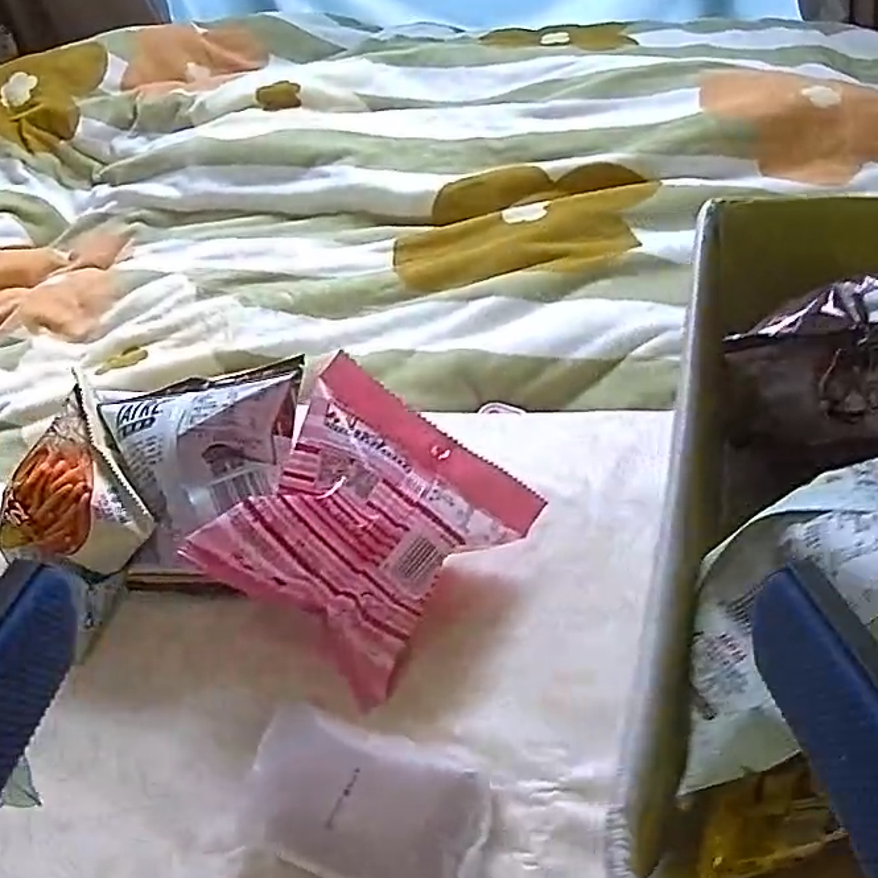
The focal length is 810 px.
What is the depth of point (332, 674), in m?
0.35
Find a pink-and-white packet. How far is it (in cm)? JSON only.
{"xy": [379, 498], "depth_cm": 32.8}
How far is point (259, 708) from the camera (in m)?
0.34
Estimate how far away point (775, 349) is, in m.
0.30
